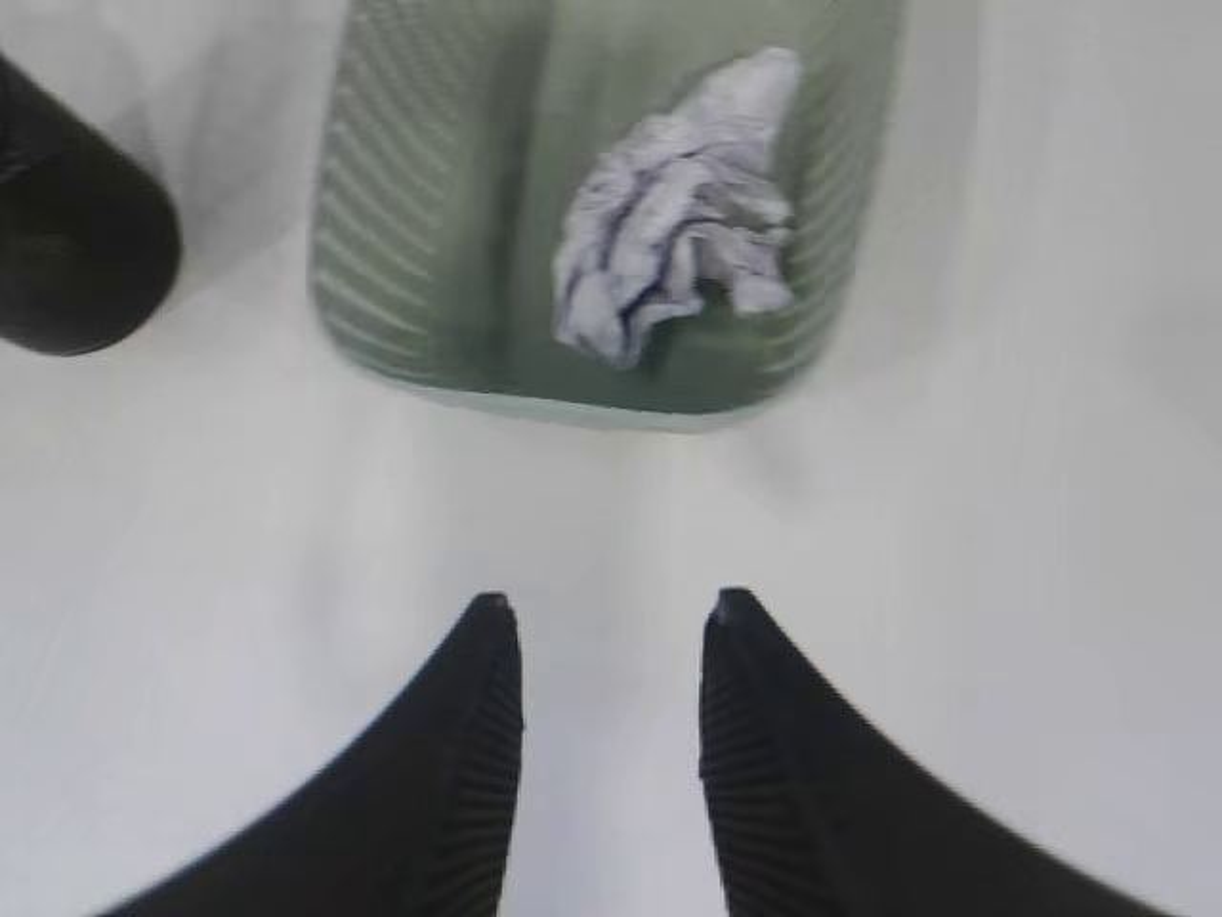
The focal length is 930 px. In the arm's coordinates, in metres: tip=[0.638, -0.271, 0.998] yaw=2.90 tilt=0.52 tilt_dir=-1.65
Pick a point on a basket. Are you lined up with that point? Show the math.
Basket: pixel (403, 213)
Where the gripper would land: (648, 544)
Gap right in the picture ≈ -0.078 m
Gap up in the picture ≈ 0.108 m
Picture right, in the arm's axes = (cos(yaw), sin(yaw)) = (cos(2.90), sin(2.90)) = (-0.971, 0.239)
Picture up, in the arm's axes = (-sin(yaw), cos(yaw)) = (-0.239, -0.971)
Move = gap right × picture right + gap up × picture up = -0.078 × (-0.971, 0.239) + 0.108 × (-0.239, -0.971) = (0.050, -0.124) m
Target = tip + move = (0.638, -0.271) + (0.050, -0.124) = (0.688, -0.395) m
Distance to move = √(0.050² + (-0.124)²) = 0.134 m
Lined up (within 0.02 m)? 0.134 ≥ 0.02, so no
